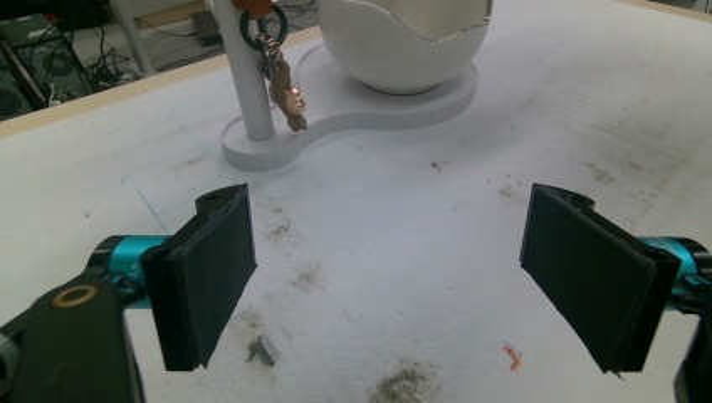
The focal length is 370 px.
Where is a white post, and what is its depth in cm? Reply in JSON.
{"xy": [244, 57], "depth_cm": 22.7}
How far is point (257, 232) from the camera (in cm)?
22.0
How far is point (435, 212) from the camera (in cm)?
23.2
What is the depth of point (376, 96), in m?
0.309
